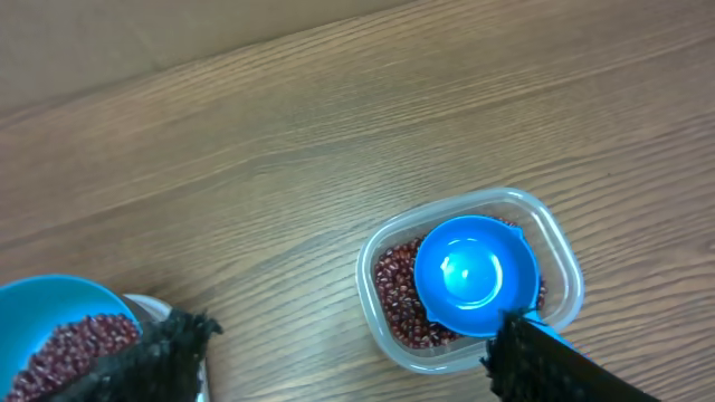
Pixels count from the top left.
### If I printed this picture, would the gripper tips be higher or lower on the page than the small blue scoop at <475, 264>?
Lower

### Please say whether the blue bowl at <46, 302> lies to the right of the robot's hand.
No

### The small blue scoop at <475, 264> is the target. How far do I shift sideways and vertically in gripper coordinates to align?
3.8 in to the right; 3.8 in down

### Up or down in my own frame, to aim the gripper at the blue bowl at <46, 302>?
Down

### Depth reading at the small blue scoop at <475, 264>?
11.5 in

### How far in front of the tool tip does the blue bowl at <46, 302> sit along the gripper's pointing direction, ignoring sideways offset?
5.6 in

